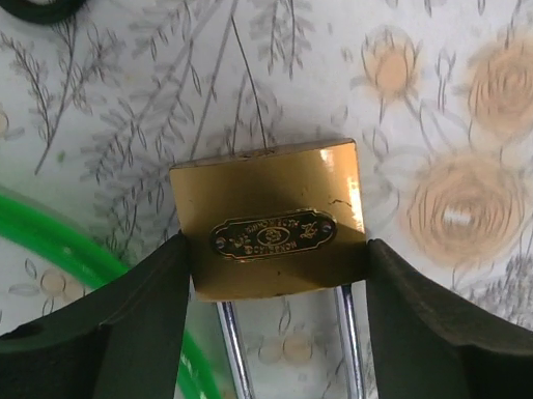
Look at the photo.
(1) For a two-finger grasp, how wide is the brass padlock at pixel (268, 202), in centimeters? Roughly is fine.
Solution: It's about 5cm across.
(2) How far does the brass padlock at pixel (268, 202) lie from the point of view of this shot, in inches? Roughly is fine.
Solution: Its depth is about 5in.
